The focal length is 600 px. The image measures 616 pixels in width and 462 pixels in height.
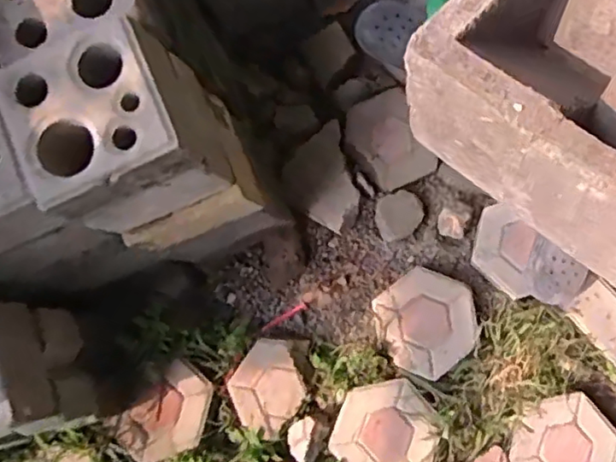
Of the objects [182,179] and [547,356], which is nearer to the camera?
[182,179]

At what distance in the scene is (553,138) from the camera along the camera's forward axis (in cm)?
30.3

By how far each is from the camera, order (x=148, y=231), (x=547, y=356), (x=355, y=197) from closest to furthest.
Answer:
(x=148, y=231) < (x=547, y=356) < (x=355, y=197)

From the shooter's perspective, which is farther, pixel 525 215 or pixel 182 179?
pixel 182 179

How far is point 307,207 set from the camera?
1238mm

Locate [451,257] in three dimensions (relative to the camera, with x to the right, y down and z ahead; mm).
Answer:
(303, 55, 1208)

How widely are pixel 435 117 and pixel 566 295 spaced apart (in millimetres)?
825

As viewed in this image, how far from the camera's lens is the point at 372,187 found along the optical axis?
125.1cm

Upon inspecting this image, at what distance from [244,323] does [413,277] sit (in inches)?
14.26

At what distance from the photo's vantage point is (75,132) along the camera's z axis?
0.842 m

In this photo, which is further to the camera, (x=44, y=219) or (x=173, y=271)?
(x=173, y=271)

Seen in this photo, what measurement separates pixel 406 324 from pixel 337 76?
0.553 m

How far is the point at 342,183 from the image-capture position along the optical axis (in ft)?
4.085

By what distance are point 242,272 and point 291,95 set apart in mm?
393

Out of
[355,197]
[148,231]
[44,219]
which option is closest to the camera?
[44,219]

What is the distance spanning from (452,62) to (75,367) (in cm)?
98.8

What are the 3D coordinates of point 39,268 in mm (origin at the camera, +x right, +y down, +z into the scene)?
(-393, 59, 1031)

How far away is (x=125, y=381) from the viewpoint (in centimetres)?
121.5

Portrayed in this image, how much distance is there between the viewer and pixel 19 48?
899 millimetres

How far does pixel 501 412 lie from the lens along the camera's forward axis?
1.103 m

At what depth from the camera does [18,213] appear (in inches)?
33.36

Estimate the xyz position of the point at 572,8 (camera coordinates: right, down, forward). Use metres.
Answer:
(0.184, -0.156, 0.389)

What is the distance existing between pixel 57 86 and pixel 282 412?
68.4 centimetres
